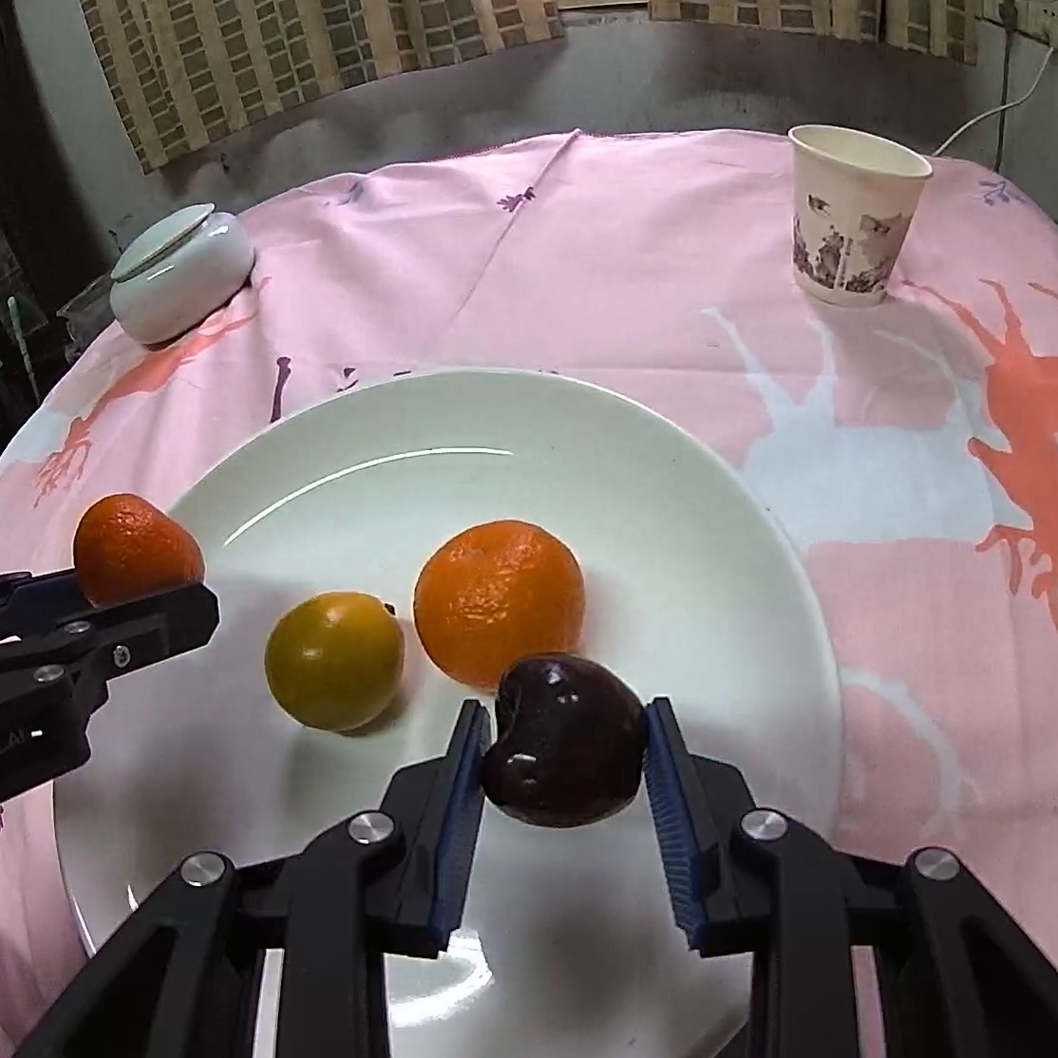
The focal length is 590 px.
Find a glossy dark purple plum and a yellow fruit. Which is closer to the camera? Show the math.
Glossy dark purple plum: at (564, 761), depth ~ 10.3 cm
Yellow fruit: at (337, 653), depth ~ 14.3 cm
Depths: 10.3 < 14.3
Closer to the camera: glossy dark purple plum
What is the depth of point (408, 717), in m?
0.167
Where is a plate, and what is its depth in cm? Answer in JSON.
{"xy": [569, 1010], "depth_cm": 11.4}
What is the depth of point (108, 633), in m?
0.106
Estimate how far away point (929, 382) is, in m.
0.208
